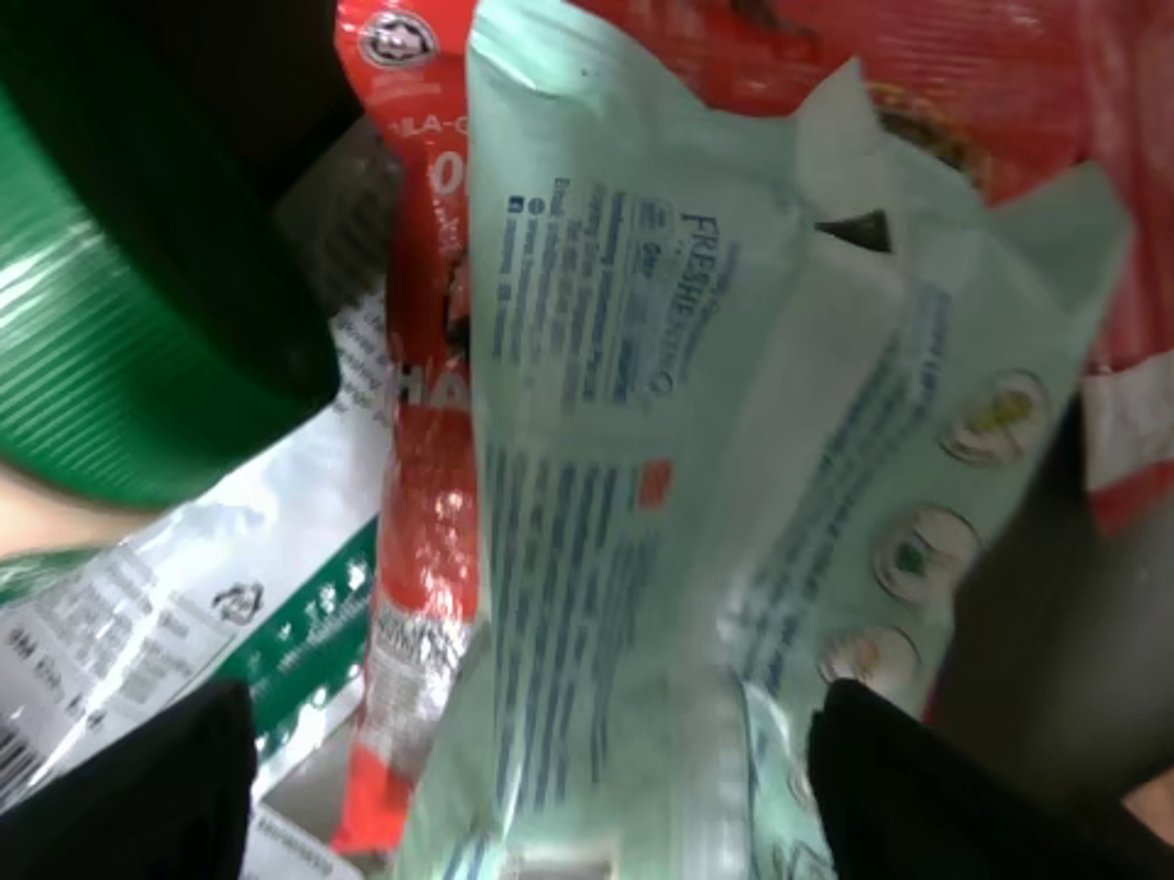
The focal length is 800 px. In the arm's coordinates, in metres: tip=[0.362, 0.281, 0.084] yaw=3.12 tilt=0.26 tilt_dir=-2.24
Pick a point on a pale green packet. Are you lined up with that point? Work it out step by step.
Pale green packet: pixel (769, 426)
Going straight down, the gripper lands at: (520, 721)
Gap right in the image ~ 0.029 m
Gap up in the image ~ 0.035 m
Image right, in the arm's axes = (cos(yaw), sin(yaw)) = (cos(3.12), sin(3.12)) = (-1.000, 0.022)
Image up, in the arm's axes = (-sin(yaw), cos(yaw)) = (-0.022, -1.000)
Move = gap right * image right + gap up * image up = 0.029 * (-1.000, 0.022) + 0.035 * (-0.022, -1.000) = (-0.030, -0.034) m
New position = tip + move = (0.362, 0.281) + (-0.030, -0.034) = (0.332, 0.247) m
Length of the move = sqrt((-0.030)**2 + (-0.034)**2) = 0.045 m
Lined up (within 0.02 m)? 0.045 >= 0.02, so no
